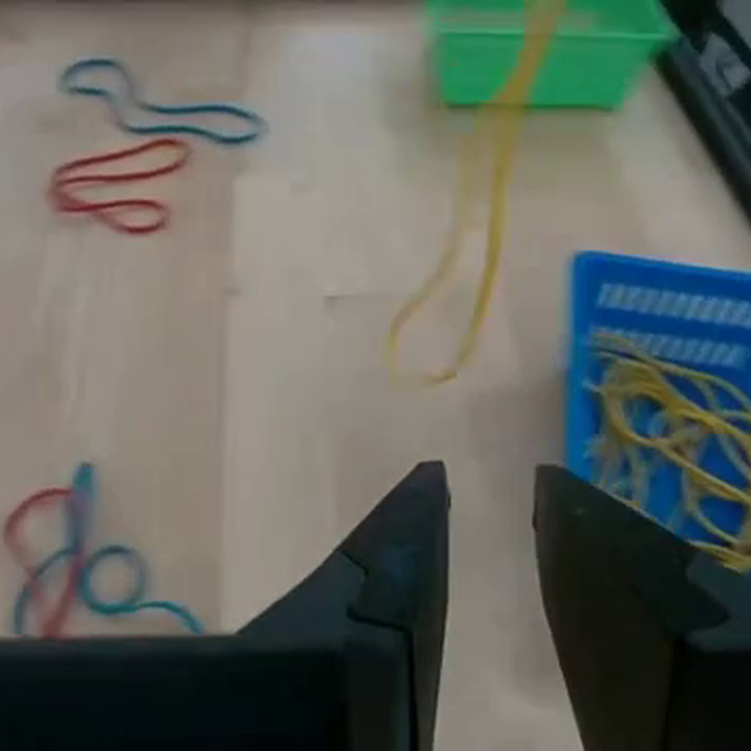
Is the TCP nearer the green basket near (x=583, y=59) or the blue basket near (x=737, y=324)?
=> The blue basket is closer.
